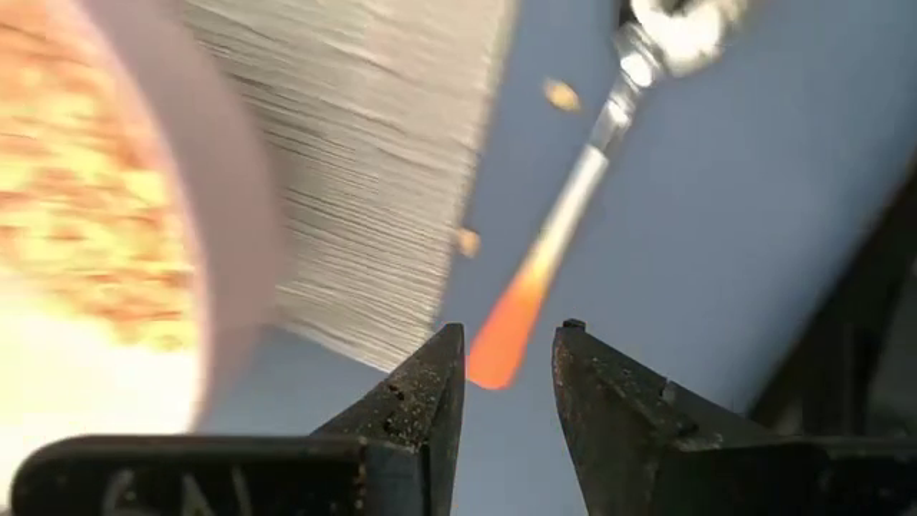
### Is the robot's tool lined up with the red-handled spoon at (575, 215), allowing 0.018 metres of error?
no

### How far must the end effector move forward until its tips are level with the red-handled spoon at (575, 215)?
6.9 centimetres

